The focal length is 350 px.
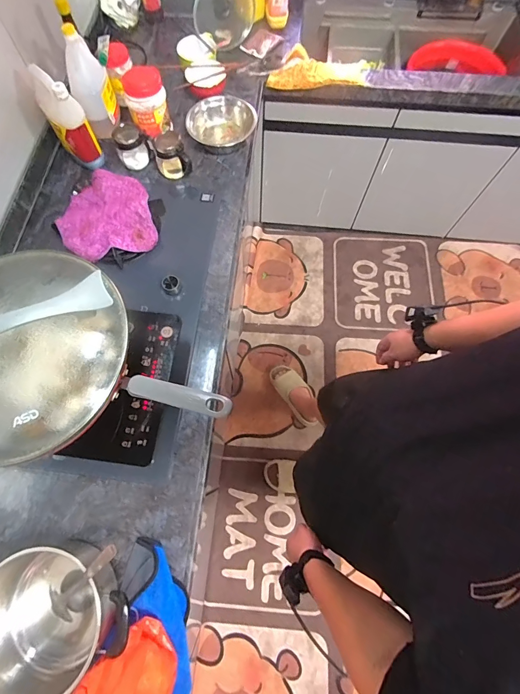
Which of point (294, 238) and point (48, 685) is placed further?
point (294, 238)

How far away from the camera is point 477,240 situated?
1.715 metres

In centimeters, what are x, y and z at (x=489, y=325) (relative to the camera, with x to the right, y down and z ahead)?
(33.5, -3.2, 53.0)

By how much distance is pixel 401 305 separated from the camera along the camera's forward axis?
1681 millimetres

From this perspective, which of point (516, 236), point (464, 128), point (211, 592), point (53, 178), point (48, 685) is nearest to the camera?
point (48, 685)

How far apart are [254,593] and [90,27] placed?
81.88 inches

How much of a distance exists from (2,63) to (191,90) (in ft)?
1.569

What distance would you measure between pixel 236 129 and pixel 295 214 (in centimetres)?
71.4

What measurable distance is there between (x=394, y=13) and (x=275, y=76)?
55.0 centimetres

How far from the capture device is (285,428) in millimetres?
1517

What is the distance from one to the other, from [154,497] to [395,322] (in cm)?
135.6

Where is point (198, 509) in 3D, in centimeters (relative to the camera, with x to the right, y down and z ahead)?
(-12.5, 32.5, 71.2)

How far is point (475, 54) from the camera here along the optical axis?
50.34 inches

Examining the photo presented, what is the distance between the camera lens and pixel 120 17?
1113 mm

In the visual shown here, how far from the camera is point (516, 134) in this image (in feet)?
3.927

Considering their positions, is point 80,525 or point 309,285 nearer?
point 80,525

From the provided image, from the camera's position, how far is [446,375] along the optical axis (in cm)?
37.9

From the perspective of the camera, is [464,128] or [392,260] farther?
[392,260]

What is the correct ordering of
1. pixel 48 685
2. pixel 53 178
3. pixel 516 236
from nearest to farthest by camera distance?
pixel 48 685 < pixel 53 178 < pixel 516 236

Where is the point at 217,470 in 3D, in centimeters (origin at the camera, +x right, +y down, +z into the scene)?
(-18.2, 51.5, 147.8)

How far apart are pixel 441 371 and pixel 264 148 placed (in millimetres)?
1252

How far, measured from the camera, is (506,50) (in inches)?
49.19

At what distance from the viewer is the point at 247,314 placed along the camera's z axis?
167.6 centimetres
